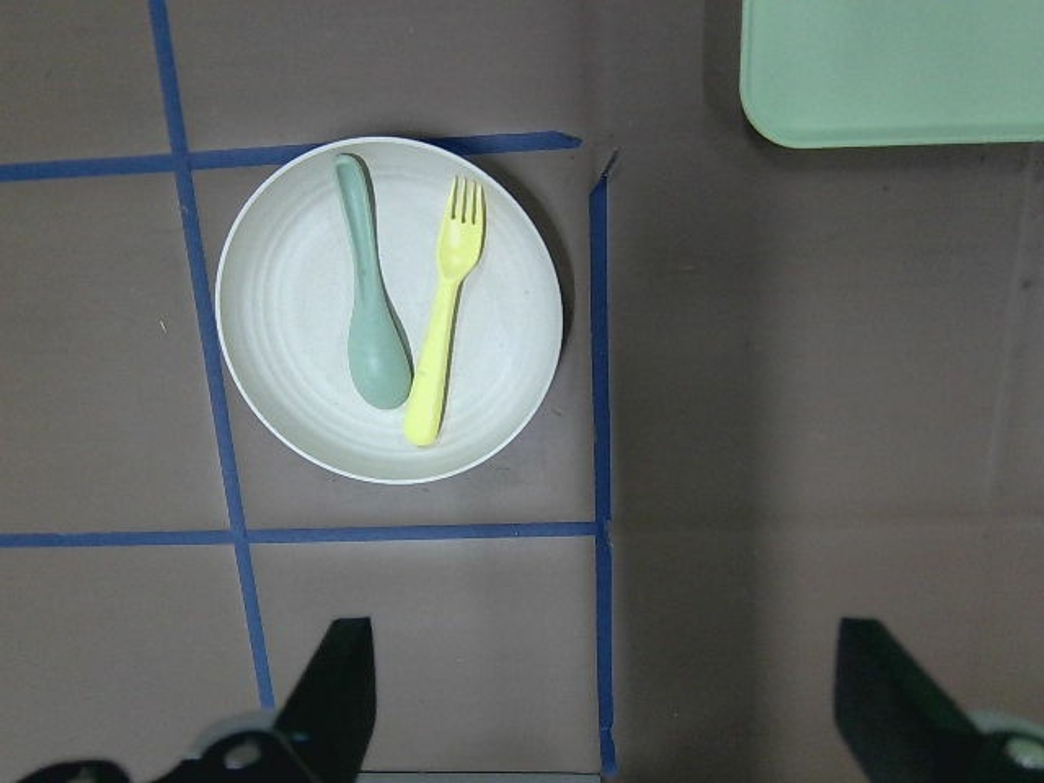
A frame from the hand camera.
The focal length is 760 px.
The plate less wide than 10 cm? Answer: Nope.
the depth at the fork? Answer: About 44.9 cm.
What distance separates the plate seen at (279, 327) from the fork seen at (439, 336)? Answer: Roughly 9.9 cm.
Please tell me the depth of the plate as seen from the camera. Answer: Around 46.0 cm.
